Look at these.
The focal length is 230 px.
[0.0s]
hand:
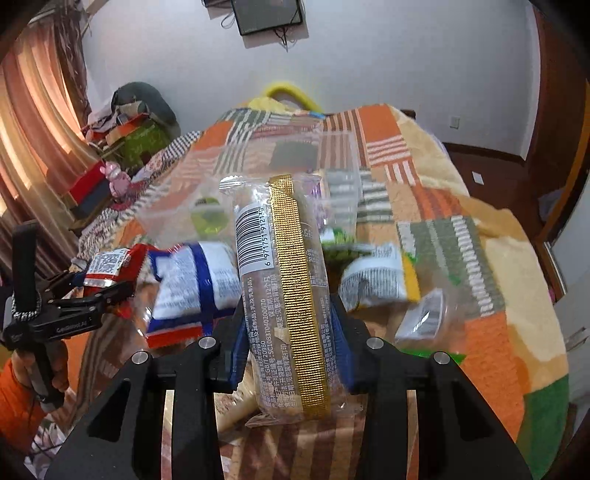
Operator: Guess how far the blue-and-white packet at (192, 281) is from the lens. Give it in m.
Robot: 0.148m
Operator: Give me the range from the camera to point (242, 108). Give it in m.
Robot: 0.741m
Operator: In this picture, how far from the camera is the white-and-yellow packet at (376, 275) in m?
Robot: 0.154m
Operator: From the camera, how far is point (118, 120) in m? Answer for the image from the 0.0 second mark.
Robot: 1.173m
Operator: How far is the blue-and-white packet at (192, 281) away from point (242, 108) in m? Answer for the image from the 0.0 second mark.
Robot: 0.811m
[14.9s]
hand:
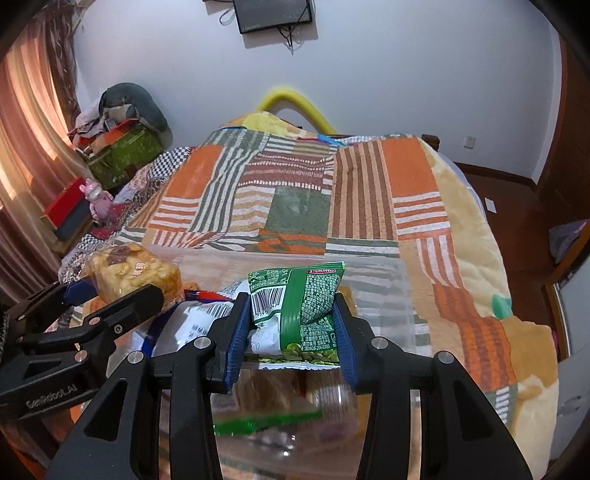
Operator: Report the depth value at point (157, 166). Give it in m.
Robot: 0.860m
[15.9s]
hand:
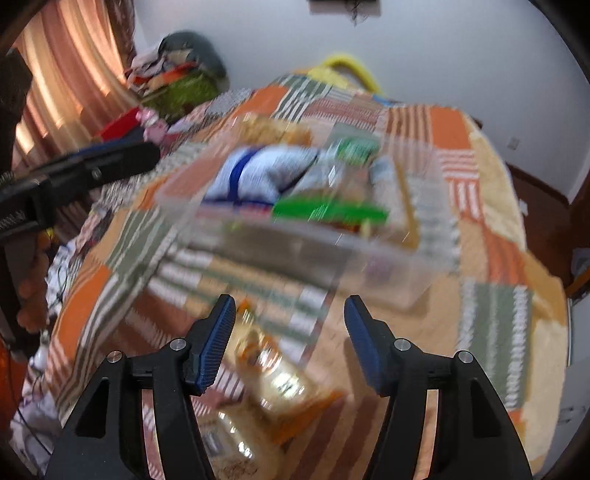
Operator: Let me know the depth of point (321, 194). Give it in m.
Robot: 0.153m
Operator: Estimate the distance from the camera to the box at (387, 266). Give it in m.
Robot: 0.132m
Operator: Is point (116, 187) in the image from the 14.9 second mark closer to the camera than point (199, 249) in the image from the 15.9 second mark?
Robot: no
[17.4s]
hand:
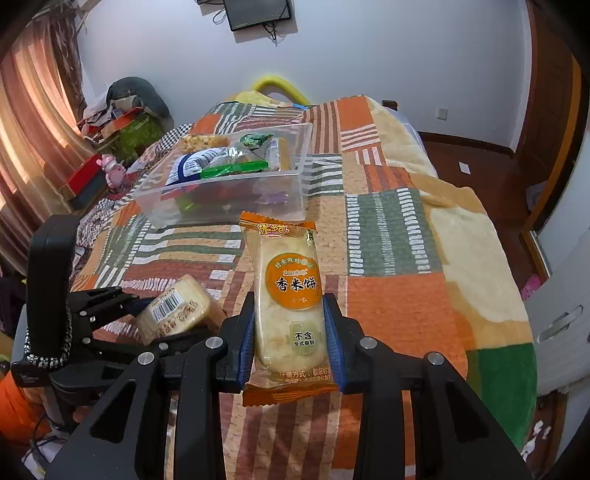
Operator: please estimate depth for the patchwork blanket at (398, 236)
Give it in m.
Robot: 0.233m
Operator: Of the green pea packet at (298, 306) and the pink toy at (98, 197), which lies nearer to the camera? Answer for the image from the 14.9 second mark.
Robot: the green pea packet
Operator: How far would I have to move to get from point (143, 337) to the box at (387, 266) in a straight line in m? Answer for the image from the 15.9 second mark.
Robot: 0.227m
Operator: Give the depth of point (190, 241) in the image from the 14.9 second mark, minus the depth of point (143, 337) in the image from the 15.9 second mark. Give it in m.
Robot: 0.243m
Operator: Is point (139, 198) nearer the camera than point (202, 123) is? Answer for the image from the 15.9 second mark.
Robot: yes
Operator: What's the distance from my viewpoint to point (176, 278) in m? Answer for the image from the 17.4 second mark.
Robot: 0.244m
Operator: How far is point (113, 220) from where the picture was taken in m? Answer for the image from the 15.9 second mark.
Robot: 0.404m
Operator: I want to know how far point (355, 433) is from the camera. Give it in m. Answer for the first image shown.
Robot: 0.107m
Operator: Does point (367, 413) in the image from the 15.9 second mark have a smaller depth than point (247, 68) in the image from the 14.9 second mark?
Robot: yes
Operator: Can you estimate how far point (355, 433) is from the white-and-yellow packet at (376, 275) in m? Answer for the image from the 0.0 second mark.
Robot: 0.114m
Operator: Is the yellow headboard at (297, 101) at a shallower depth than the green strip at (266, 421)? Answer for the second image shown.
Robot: no
